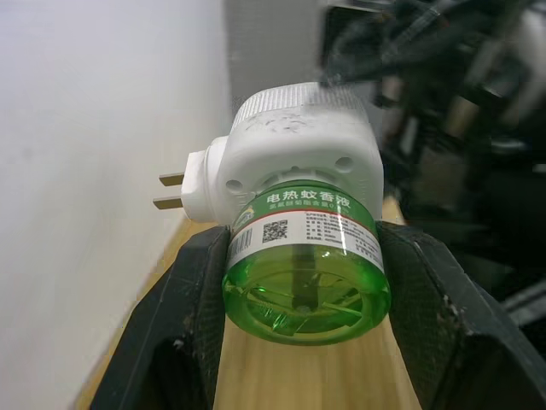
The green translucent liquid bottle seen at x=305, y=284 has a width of 3.5 centimetres.
